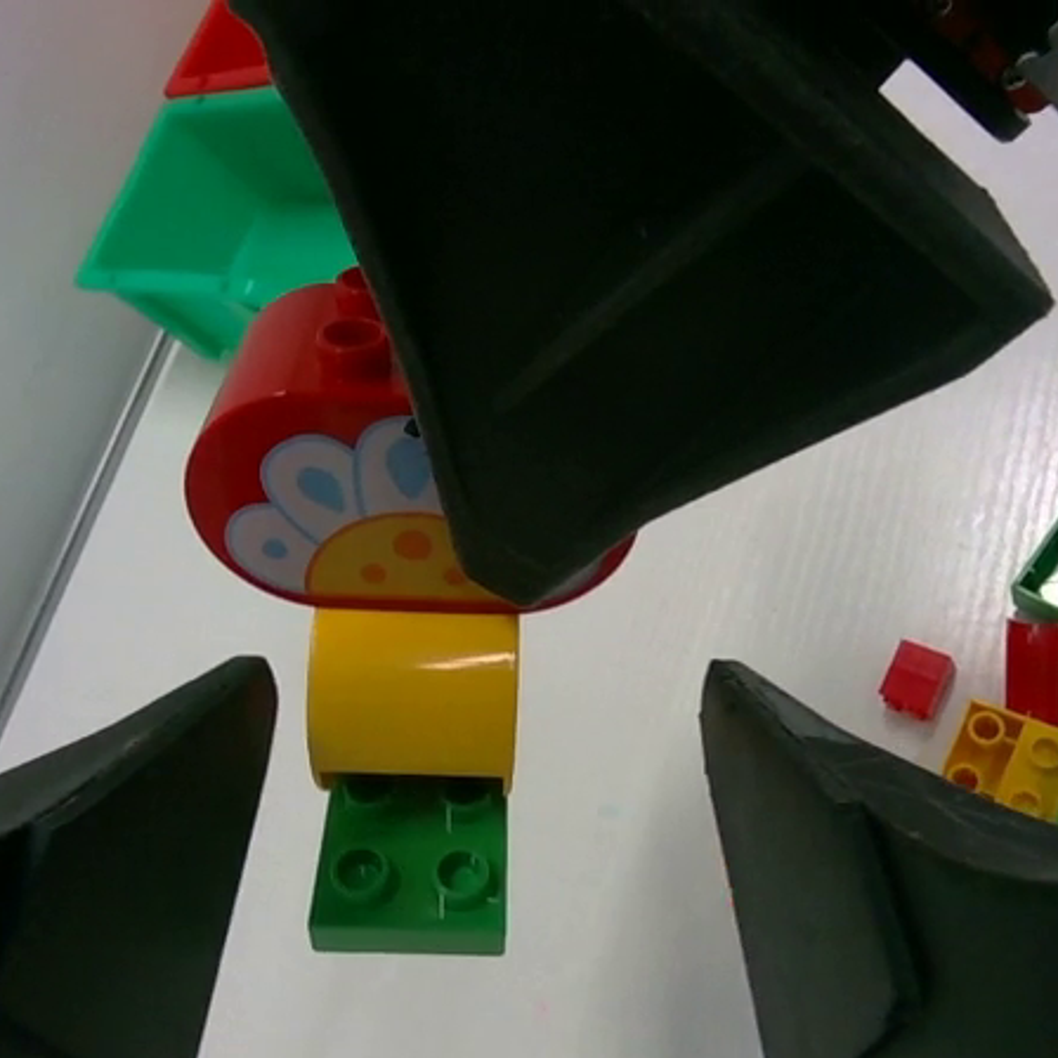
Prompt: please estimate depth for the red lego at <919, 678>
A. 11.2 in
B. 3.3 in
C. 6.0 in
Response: A

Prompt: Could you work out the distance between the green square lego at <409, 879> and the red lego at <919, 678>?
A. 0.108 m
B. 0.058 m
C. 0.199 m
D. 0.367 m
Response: C

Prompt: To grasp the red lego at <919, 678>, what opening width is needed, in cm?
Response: 1.8 cm

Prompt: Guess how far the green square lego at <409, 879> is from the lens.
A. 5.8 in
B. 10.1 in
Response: A

